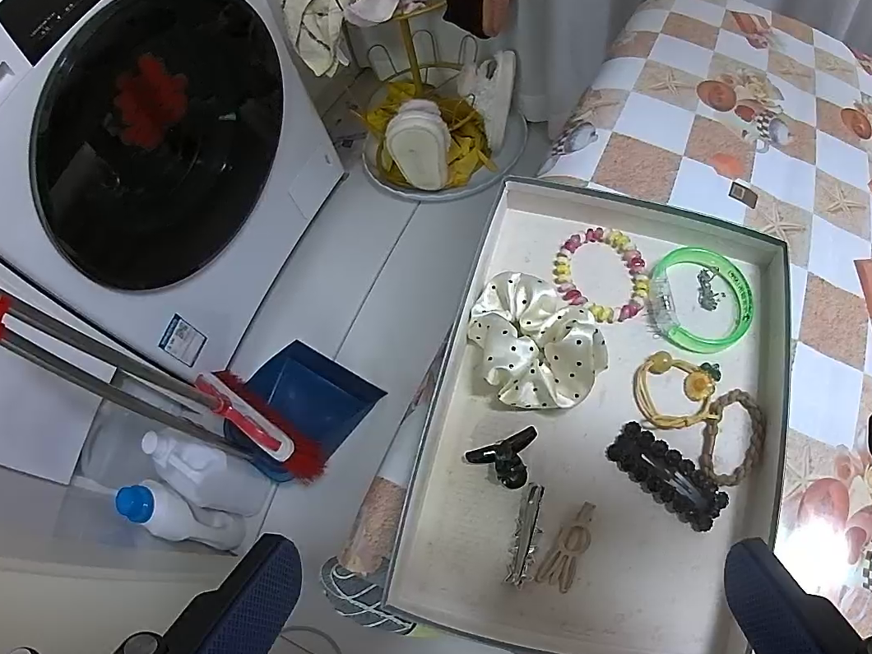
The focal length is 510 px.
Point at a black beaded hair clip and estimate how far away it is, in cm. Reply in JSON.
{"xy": [648, 461], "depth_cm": 29.8}
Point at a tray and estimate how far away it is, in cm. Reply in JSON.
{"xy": [643, 605], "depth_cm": 28.0}
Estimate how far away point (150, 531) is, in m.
0.657
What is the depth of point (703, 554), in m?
0.286
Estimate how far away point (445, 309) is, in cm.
99.3
